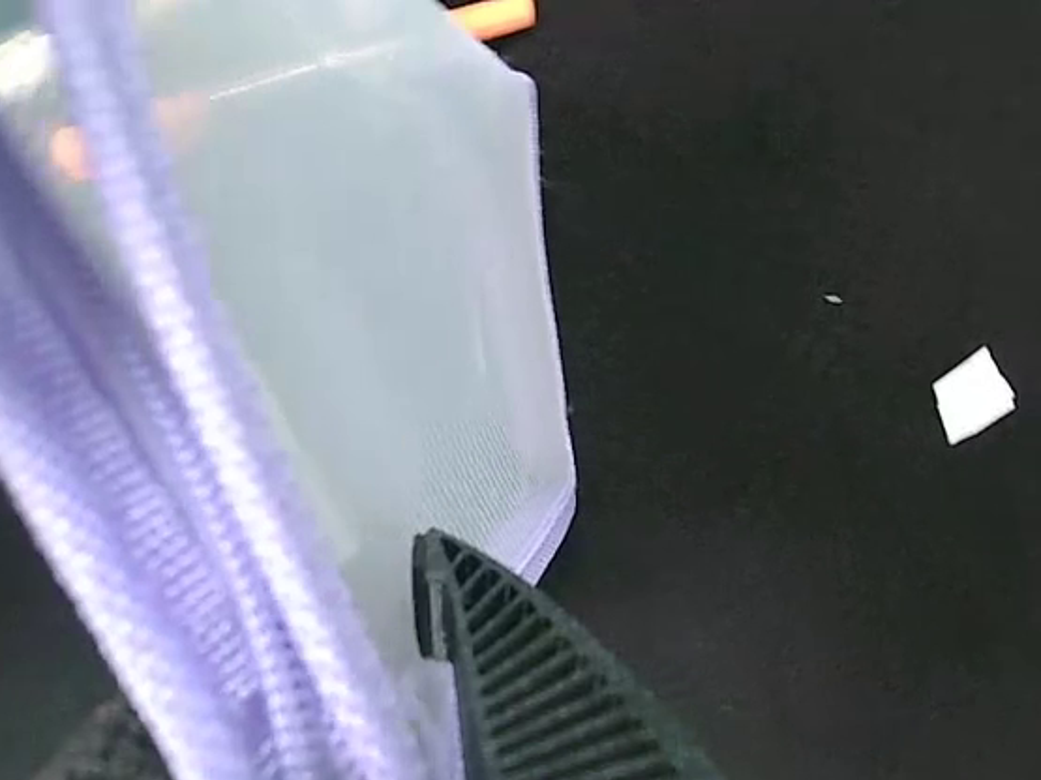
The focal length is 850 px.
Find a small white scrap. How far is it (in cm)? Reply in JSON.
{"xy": [974, 394], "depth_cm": 26.6}
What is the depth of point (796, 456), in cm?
26.7
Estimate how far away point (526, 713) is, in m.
0.095
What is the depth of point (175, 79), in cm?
21.1
